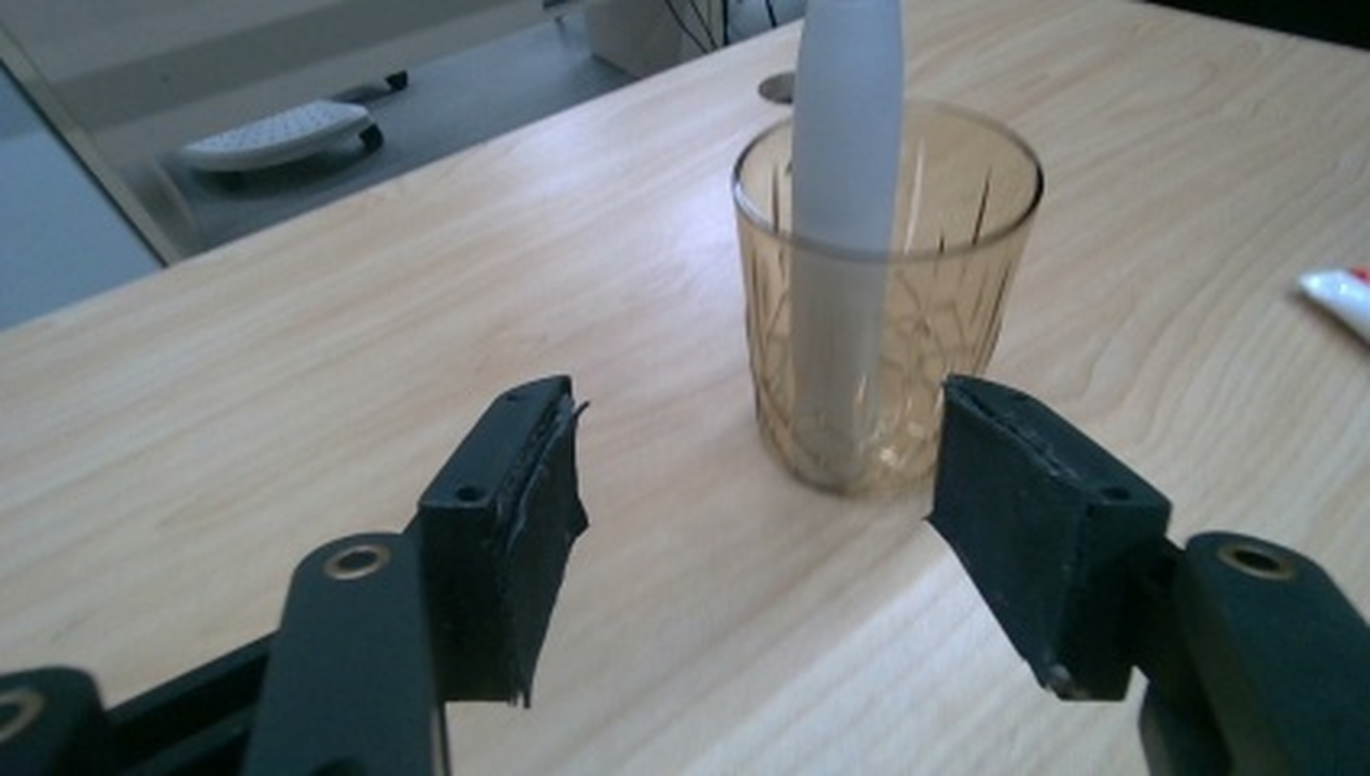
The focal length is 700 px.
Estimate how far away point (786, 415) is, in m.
0.22
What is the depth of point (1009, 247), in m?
0.17
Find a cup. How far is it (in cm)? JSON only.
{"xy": [848, 418], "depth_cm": 21.2}
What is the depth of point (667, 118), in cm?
43.0
